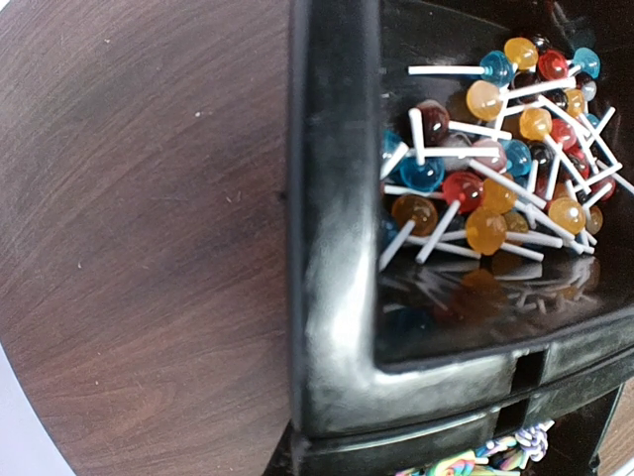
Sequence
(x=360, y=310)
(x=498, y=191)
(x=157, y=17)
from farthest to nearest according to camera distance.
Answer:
(x=157, y=17) > (x=498, y=191) > (x=360, y=310)

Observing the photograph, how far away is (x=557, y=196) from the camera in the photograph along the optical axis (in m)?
0.11

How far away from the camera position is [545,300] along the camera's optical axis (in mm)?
63

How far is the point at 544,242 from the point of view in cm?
11.1

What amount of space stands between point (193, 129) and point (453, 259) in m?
0.16

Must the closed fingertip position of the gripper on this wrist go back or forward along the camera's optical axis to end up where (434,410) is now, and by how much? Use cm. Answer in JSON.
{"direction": "back", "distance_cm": 5.0}

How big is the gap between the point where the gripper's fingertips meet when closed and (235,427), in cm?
12.9

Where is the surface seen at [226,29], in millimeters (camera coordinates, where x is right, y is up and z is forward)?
(-62, 138, 173)

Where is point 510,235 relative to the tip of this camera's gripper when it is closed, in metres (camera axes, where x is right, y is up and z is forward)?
(0.067, 0.058, 0.017)

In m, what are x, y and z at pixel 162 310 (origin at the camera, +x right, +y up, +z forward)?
(-0.099, -0.038, 0.186)

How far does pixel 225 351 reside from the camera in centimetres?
18.5

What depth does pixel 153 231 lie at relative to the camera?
18.3 centimetres

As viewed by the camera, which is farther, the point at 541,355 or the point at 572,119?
the point at 572,119

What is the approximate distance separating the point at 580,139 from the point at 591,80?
3.6 centimetres

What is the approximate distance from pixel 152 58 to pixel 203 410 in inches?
9.20

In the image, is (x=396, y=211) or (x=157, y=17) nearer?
(x=396, y=211)

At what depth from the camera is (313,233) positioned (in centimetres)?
3.6

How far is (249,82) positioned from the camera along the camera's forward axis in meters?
0.17

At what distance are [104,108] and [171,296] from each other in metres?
0.14

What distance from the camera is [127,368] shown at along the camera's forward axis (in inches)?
7.48

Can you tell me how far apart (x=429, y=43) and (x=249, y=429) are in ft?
0.77

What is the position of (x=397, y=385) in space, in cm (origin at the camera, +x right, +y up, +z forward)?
(1.0, -1.8, 4.1)

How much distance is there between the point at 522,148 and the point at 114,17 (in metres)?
0.28

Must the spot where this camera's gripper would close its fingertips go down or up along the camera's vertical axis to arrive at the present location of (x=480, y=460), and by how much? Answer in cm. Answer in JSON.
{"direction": "down", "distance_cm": 4.7}

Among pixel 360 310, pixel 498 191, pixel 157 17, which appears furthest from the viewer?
pixel 157 17

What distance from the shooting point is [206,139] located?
7.01 inches

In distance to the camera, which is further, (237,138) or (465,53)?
(237,138)
